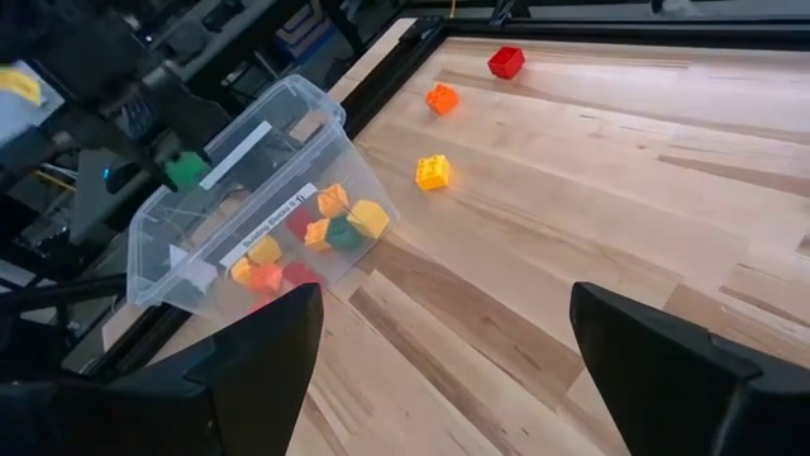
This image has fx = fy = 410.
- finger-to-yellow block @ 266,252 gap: 31cm.
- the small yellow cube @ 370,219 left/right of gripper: Left.
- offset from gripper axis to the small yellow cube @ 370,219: Left 6cm, then down 9cm.
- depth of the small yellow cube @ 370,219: 44cm.
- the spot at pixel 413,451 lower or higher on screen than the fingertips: Lower.
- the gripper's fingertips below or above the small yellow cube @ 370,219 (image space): Below.
